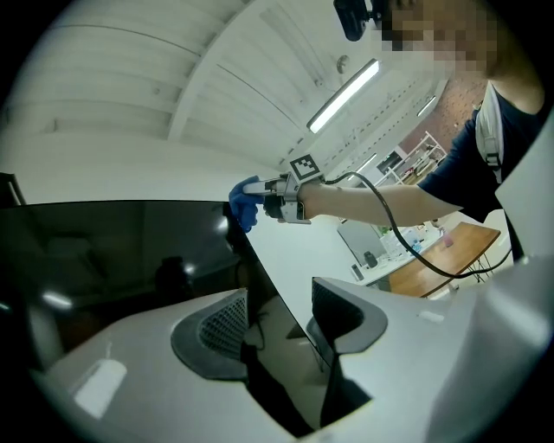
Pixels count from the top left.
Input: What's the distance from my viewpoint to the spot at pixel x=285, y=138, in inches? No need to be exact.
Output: 66in or so.
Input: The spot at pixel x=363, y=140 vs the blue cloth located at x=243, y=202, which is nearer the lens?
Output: The blue cloth located at x=243, y=202 is the nearer one.
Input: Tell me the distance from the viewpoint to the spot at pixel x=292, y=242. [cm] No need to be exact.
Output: Close to 107cm.
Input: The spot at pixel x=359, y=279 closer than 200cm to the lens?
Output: Yes.
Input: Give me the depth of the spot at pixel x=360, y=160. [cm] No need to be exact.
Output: I'd say 374cm.
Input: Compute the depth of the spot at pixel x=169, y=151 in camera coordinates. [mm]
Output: Estimated at 727mm.
